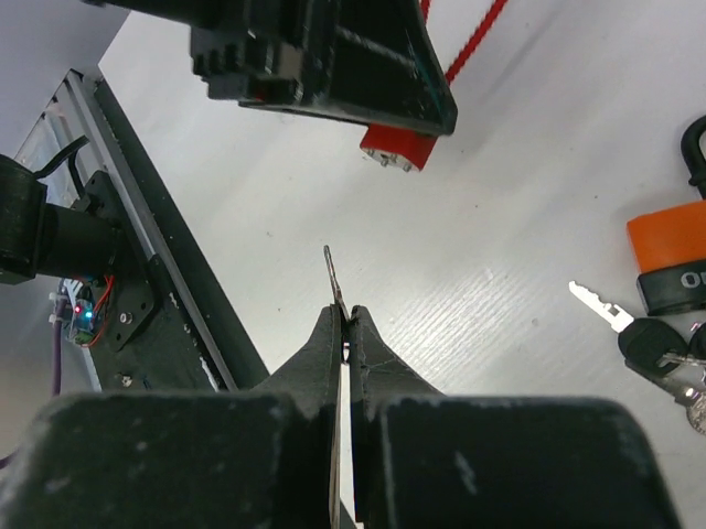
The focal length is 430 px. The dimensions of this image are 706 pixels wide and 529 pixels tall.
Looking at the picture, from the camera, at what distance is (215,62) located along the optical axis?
5.92 inches

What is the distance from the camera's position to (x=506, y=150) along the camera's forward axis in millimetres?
238

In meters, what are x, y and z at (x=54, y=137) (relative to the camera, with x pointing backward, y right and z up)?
(-0.542, -0.379, 0.164)

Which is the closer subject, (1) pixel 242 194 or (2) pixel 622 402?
(2) pixel 622 402

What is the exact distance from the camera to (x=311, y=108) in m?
0.133

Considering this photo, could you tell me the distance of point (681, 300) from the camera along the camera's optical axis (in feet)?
0.547

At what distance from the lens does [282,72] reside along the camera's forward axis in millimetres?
122

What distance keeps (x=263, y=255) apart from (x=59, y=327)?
10.46 inches

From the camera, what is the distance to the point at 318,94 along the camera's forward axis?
0.130 metres

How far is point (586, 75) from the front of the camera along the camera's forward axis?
22.4 cm

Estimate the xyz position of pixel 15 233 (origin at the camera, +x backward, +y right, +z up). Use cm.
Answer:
(-31.2, -24.7, 2.4)

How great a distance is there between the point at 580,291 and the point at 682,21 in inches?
5.49

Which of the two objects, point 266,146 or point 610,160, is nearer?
point 610,160

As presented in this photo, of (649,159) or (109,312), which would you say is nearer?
(649,159)

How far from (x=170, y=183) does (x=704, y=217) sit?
1.274 feet

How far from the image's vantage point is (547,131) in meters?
0.229

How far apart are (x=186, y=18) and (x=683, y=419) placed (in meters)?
0.242

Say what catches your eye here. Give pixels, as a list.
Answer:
- red cable lock (394,147)
- key (335,277)
